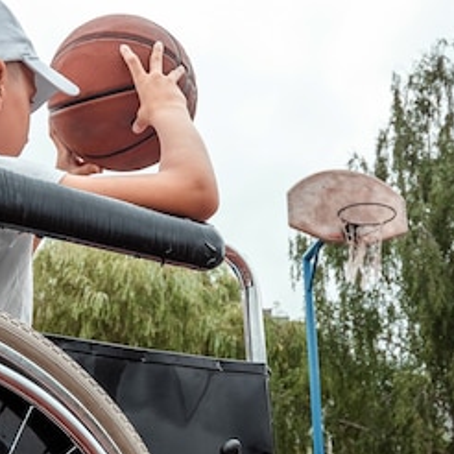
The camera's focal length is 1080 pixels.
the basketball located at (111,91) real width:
0.23 m
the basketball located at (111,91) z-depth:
1.64 m
